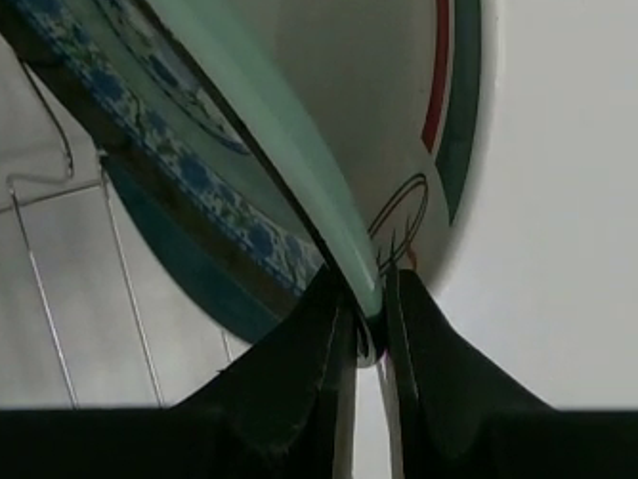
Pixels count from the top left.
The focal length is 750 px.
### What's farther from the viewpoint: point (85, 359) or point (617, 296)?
point (617, 296)

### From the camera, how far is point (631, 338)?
17.0 inches

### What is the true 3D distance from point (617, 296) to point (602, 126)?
3.9 inches

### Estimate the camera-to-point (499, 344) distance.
15.5 inches

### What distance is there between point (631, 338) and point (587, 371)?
1.4 inches

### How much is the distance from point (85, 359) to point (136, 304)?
1.1 inches

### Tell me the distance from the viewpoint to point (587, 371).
16.6 inches

